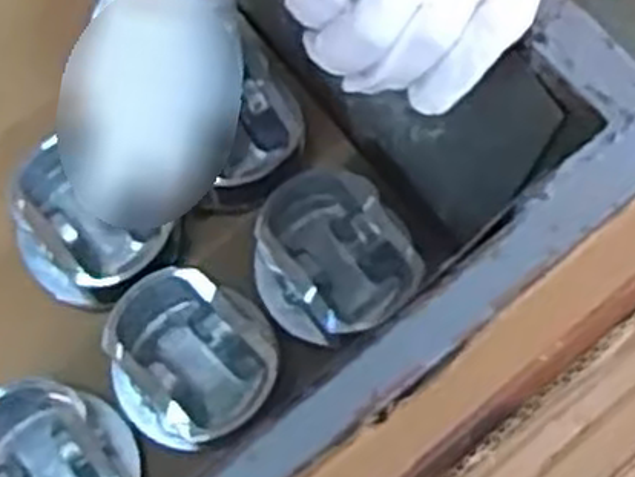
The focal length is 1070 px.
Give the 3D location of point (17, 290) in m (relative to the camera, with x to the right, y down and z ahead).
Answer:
(-0.184, 0.032, 0.648)

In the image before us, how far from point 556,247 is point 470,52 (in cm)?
7.8

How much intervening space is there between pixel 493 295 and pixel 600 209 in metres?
0.051

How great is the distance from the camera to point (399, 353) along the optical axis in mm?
366

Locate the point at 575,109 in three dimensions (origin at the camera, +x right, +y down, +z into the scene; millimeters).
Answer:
(96, -48, 400)

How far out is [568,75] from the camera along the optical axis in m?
0.395

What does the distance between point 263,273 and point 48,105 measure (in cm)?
18.5

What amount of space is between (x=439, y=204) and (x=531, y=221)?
22.2 centimetres

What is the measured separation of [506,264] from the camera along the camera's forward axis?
0.373 meters

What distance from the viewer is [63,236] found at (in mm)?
588

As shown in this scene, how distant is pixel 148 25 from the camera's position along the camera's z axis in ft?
1.713

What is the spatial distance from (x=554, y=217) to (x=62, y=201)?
1.120ft

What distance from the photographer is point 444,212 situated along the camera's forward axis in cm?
60.0

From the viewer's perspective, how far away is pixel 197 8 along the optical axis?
0.526 m

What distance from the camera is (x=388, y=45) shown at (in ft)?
1.271

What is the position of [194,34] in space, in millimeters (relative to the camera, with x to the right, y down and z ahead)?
(-63, -104, 538)

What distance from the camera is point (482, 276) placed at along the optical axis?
1.220 feet
